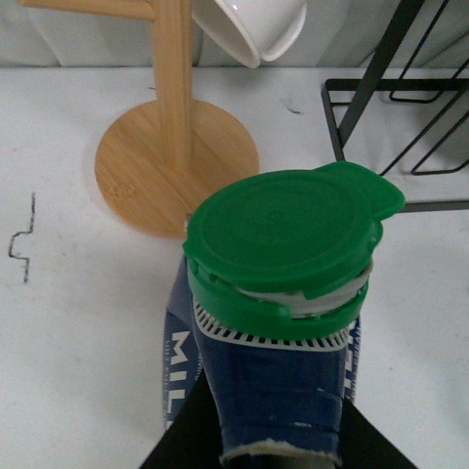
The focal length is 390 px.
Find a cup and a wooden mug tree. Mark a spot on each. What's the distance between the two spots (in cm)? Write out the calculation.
Cup: pixel (255, 31), depth: about 19.0 cm
Wooden mug tree: pixel (177, 147), depth: about 26.4 cm
Difference in the image plane: about 5.9 cm
Depth difference = 26.4 - 19.0 = 7.4 cm
Distance = sqrt(difference in the image plane^2 + depth difference^2) = sqrt(5.9^2 + 7.4^2) = 9.5 cm
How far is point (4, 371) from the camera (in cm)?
24.6
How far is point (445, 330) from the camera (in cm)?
27.2
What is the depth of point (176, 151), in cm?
27.0
